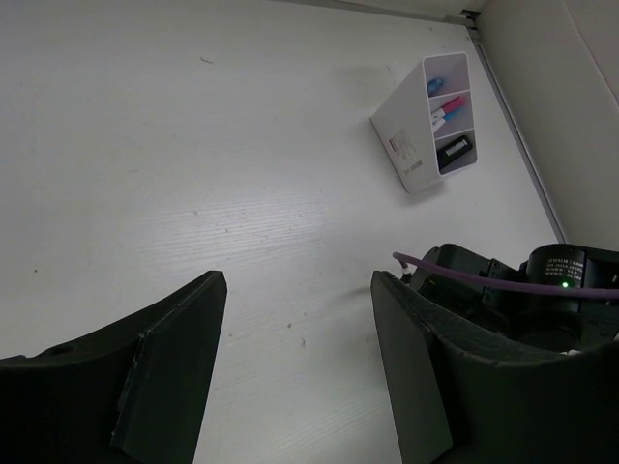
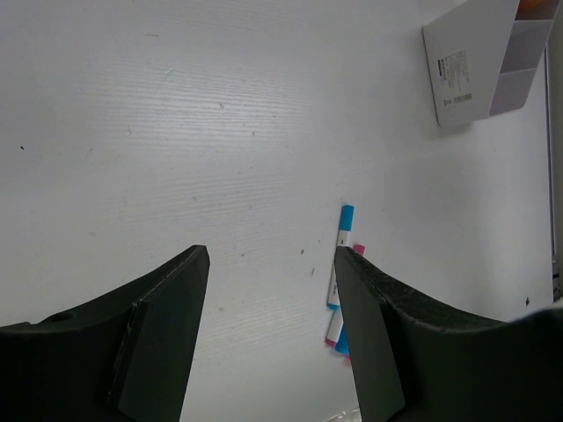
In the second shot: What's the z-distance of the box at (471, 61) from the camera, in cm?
About 42.2 cm
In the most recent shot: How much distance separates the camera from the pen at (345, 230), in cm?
About 40.1 cm
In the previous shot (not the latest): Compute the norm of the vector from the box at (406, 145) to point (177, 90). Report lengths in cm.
About 32.3 cm
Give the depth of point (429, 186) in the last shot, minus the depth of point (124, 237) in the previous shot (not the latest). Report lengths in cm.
7.8 cm
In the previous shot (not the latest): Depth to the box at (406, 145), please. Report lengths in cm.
About 55.3 cm
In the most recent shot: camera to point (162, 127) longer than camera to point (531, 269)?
No
